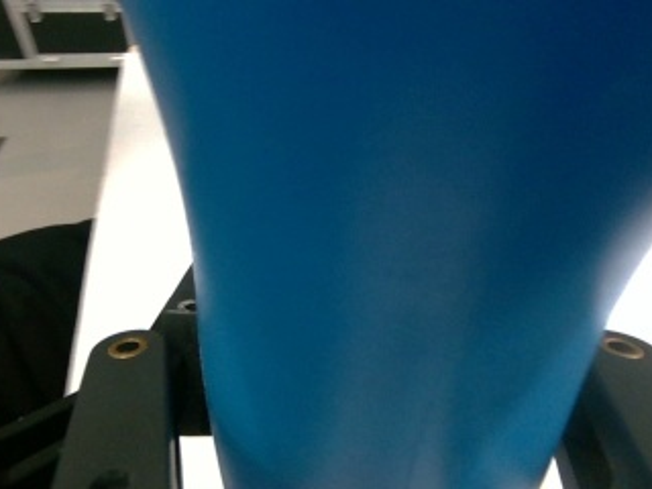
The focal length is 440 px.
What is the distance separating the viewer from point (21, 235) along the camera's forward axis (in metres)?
0.40

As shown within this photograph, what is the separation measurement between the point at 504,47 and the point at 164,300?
10.06 inches

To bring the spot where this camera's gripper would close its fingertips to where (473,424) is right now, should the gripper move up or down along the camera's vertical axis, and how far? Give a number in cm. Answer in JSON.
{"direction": "down", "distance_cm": 1.8}

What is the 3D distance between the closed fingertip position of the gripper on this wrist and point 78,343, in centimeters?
18.9

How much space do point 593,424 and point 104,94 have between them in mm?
2173

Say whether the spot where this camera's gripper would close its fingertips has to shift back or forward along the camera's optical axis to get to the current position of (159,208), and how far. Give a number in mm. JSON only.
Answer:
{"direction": "forward", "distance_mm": 207}

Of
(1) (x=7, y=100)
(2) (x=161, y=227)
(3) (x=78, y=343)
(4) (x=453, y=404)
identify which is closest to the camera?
(4) (x=453, y=404)

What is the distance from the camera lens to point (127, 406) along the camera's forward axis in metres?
0.06

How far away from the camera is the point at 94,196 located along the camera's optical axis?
4.479ft

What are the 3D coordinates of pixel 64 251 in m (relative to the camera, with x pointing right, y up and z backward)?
(-0.241, -0.007, -0.395)

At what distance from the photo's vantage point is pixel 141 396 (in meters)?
0.06

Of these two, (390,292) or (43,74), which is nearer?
(390,292)

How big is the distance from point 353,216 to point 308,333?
0.65 inches

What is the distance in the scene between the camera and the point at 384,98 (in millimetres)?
35

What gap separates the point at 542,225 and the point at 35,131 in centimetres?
199.4

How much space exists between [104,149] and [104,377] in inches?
67.63

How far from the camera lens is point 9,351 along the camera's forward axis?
0.34 m

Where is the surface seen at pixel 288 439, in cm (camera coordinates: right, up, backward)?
(-0.5, -2.8, -6.3)

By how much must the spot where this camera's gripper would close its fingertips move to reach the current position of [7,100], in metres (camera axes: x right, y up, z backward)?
(-1.347, 0.612, -1.676)

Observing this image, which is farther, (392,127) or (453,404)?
(453,404)

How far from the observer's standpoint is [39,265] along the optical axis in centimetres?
37.8

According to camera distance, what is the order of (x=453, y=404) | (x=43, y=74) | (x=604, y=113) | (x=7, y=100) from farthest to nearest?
(x=43, y=74), (x=7, y=100), (x=453, y=404), (x=604, y=113)

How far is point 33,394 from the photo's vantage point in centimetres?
33.1

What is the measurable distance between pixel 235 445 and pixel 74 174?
163.2cm

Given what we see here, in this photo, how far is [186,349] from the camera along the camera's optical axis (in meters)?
0.08

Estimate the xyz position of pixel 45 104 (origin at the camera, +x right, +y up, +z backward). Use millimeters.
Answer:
(-1168, 582, -1780)

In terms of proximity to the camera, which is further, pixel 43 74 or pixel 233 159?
pixel 43 74
